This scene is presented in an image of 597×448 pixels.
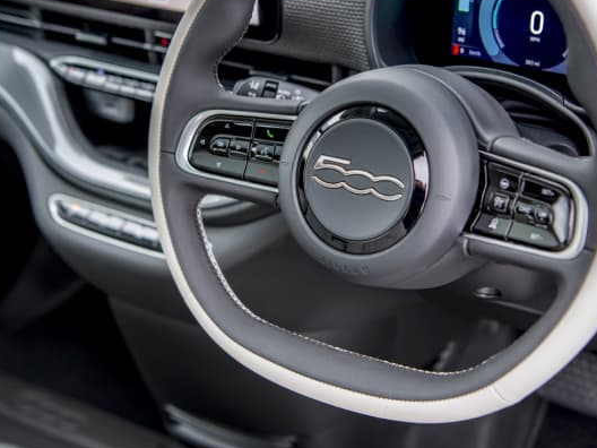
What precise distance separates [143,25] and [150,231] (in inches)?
11.1

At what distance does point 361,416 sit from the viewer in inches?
57.4

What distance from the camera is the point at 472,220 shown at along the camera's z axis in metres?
0.80

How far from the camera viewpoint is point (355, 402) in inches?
32.9

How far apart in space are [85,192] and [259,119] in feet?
1.61

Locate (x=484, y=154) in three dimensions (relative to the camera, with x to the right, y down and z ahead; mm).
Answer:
(161, -60, 790)

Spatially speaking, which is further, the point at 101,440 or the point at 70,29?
the point at 101,440

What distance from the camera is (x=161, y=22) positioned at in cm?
125

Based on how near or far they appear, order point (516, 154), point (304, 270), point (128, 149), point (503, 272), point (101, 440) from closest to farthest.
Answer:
point (516, 154) → point (503, 272) → point (304, 270) → point (128, 149) → point (101, 440)

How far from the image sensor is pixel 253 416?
1.47 m

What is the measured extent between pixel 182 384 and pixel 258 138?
714mm

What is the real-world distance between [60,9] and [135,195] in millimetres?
317

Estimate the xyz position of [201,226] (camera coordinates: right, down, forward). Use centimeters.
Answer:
(-10, 0, 97)

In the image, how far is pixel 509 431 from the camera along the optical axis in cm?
163

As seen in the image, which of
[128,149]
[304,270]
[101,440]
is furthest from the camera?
[101,440]

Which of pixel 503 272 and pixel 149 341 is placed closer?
pixel 503 272

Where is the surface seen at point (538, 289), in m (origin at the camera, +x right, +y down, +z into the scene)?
(0.27, 0.07, 1.01)

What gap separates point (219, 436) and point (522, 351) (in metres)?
0.91

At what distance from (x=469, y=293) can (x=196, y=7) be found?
452 millimetres

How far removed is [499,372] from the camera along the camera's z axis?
0.76m

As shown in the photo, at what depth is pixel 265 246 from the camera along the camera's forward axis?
1.17 metres

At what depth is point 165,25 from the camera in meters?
1.24

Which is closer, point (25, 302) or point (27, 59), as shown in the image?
point (27, 59)
